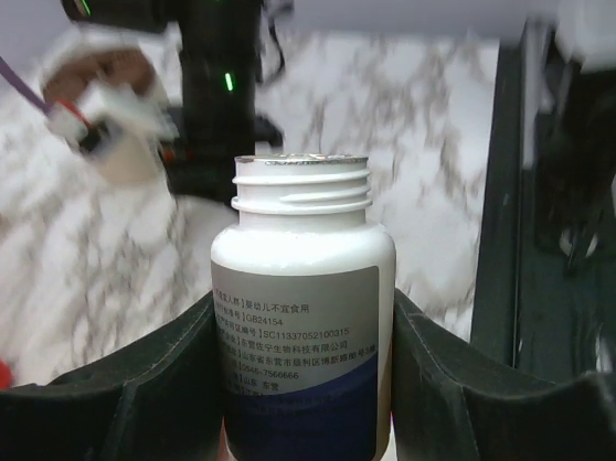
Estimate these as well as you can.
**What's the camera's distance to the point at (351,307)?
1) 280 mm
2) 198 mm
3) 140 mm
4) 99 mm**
4)

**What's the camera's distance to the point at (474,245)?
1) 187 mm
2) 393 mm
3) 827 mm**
2)

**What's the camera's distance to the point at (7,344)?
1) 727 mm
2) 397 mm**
2)

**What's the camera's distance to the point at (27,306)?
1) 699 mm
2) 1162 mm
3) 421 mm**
3)

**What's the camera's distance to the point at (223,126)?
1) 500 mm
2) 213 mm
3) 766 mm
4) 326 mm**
4)

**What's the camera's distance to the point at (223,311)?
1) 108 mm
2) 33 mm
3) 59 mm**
1)

